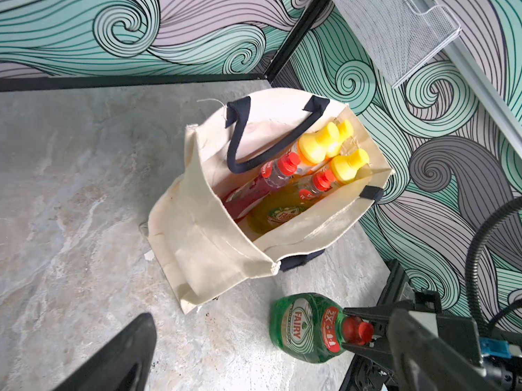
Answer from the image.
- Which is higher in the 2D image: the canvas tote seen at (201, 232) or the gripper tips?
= the canvas tote seen at (201, 232)
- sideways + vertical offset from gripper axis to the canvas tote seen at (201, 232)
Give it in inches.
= 2.9 to the left, 2.5 down
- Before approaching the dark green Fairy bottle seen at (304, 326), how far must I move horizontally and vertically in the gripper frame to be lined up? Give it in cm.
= 5.0 to the right, 25.5 down
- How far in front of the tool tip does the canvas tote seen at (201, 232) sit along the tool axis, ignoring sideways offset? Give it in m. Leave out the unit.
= 0.135
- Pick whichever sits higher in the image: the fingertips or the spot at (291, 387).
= the fingertips
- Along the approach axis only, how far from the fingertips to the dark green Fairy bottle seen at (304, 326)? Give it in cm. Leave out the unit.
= 16.8
